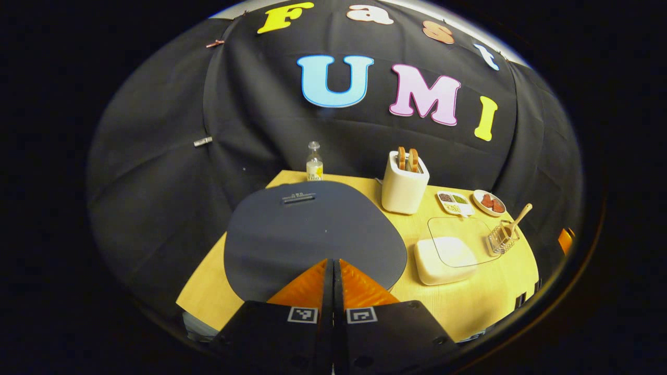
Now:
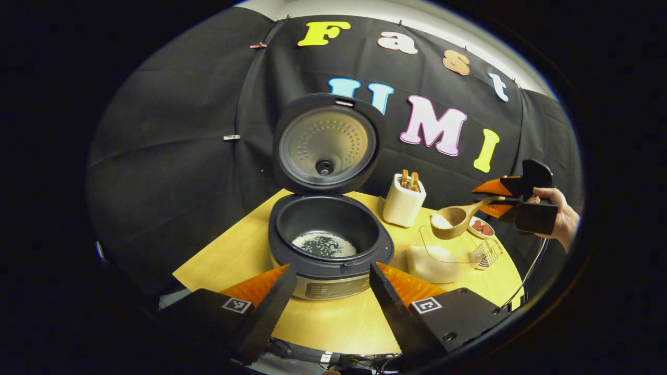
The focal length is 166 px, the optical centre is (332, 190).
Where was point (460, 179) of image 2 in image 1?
[462, 150]
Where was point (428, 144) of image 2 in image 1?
[422, 114]
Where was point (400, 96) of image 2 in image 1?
[382, 66]
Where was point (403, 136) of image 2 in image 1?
[393, 109]
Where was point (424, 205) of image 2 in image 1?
[428, 184]
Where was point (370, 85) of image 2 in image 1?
[345, 58]
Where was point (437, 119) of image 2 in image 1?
[429, 87]
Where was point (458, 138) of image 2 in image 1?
[454, 107]
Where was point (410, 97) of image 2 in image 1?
[394, 66]
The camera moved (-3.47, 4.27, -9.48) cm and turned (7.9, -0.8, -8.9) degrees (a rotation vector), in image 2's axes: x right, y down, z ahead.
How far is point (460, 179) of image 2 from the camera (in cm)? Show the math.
Same point in image 1: (462, 150)
Lens distortion: too large to triangulate
Depth ≈ 76.1 cm
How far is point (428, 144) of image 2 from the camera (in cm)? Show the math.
Same point in image 1: (422, 114)
Lens distortion: too large to triangulate
Depth ≈ 73.5 cm
